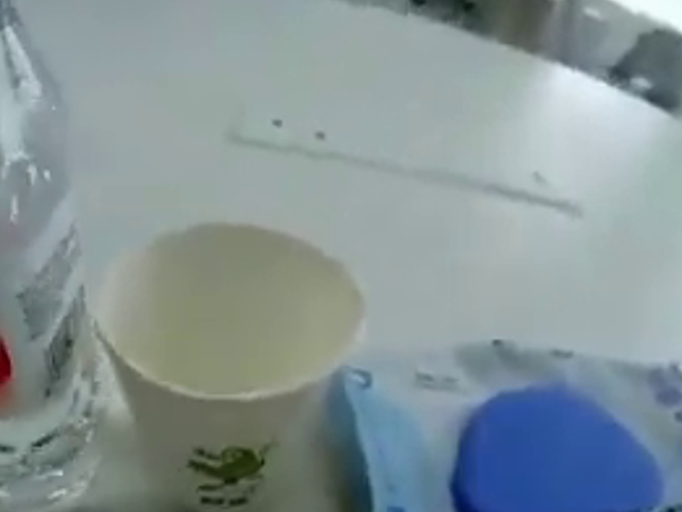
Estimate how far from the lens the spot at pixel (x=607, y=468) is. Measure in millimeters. 216 millimeters or so.
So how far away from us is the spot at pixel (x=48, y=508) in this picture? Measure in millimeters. Roughly 159 millimeters.
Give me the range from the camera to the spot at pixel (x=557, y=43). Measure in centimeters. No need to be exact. Maybe 282 centimeters.
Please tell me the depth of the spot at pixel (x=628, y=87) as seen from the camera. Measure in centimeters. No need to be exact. Close to 182 centimeters.
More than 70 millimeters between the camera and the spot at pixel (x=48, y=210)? yes
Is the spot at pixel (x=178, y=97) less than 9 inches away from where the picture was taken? no
